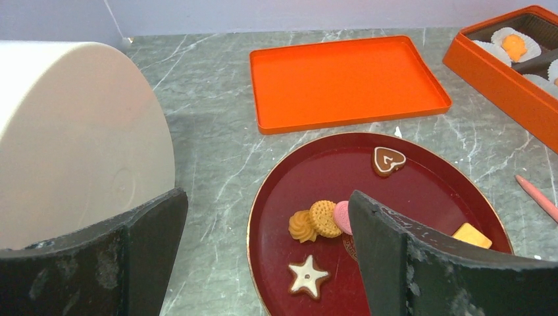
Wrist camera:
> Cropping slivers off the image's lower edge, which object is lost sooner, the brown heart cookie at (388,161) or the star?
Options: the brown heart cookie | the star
the star
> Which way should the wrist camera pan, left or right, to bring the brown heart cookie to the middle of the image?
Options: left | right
right
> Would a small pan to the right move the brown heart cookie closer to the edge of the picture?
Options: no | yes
no
